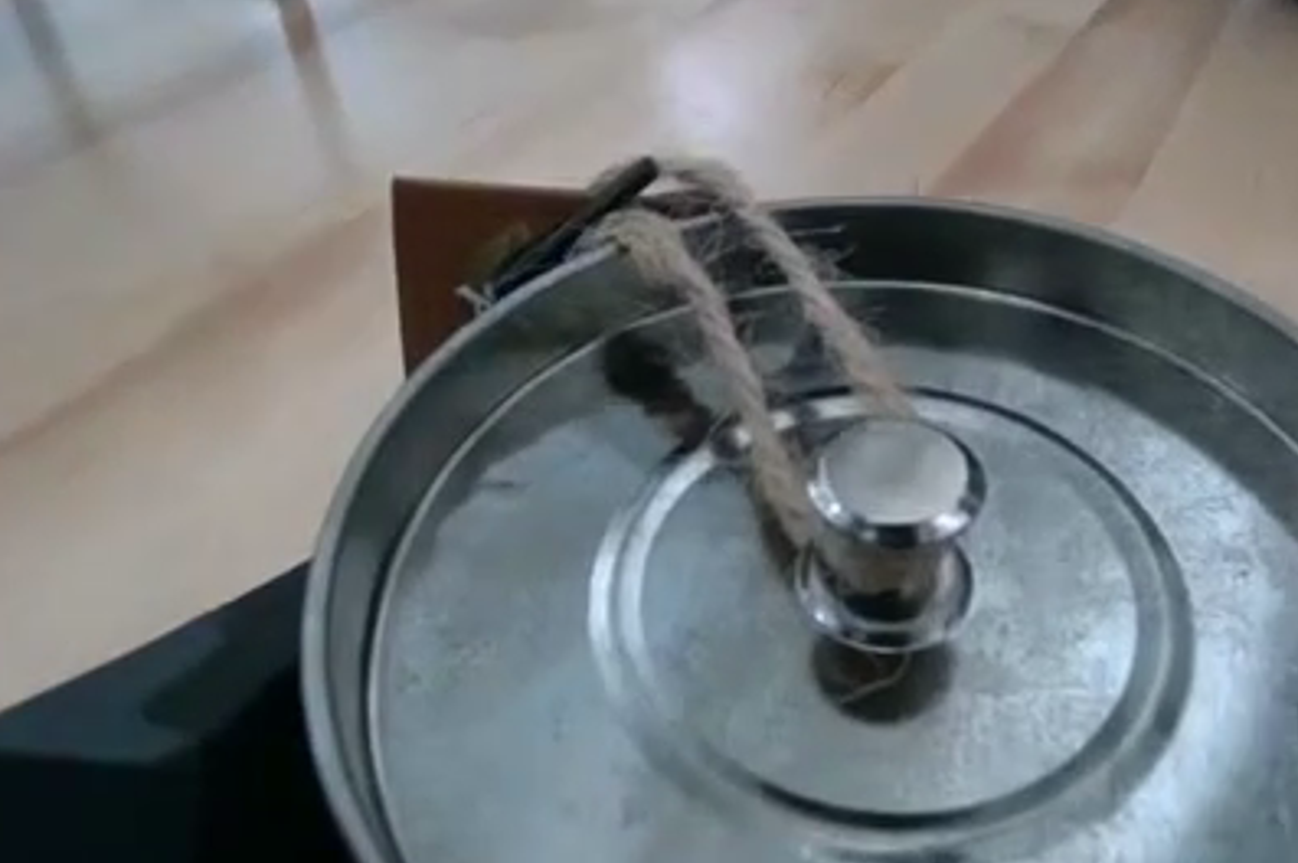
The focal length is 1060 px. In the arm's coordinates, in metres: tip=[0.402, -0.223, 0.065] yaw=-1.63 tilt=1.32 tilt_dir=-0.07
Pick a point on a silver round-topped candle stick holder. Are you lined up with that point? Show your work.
Silver round-topped candle stick holder: at (910, 573)
Going straight down, the gripper lands at: (868, 535)
Gap right in the image ≈ 0.000 m
Gap up in the image ≈ -0.020 m
Image right, in the arm's axes = (cos(yaw), sin(yaw)) = (cos(-1.63), sin(-1.63)) = (-0.059, -0.998)
Image up, in the arm's axes = (-sin(yaw), cos(yaw)) = (0.998, -0.059)
Move = gap right × image right + gap up × image up = 0.000 × (-0.059, -0.998) + (-0.020) × (0.998, -0.059) = (-0.020, 0.001) m
New position = tip + move = (0.402, -0.223) + (-0.020, 0.001) = (0.382, -0.222) m
Distance to move = √((-0.020)² + 0.001²) = 0.02002 m
Lined up (within 0.02 m)? 0.02002 ≥ 0.02, so no
